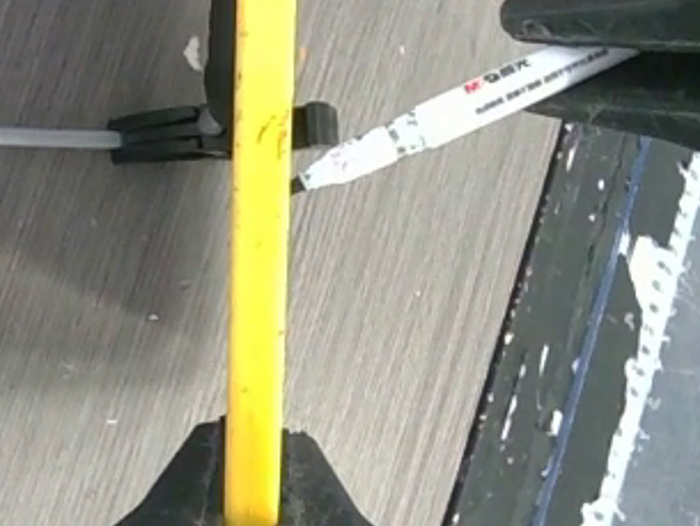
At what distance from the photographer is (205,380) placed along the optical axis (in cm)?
32.3

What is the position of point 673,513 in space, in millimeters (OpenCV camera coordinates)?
(179, 140, 561)

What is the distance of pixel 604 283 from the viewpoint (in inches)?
19.36

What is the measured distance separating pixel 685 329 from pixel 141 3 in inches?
14.56

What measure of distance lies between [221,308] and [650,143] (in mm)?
273

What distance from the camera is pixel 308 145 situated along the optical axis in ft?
1.028

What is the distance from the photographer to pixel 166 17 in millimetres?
304

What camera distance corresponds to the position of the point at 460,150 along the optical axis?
41.0cm

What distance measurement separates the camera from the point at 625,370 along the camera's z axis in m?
0.511

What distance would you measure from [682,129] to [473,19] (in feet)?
0.706

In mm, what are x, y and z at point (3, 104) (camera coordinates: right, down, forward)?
(-95, -43, 268)

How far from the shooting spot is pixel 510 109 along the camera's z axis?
0.725ft

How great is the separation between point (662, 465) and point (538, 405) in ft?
0.415

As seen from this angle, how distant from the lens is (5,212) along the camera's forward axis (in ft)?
0.884

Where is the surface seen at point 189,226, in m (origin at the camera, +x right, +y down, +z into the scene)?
(-0.052, -0.011, 0.316)

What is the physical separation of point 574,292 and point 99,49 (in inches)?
10.65

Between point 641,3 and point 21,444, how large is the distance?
0.647 feet

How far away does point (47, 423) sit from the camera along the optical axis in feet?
0.925
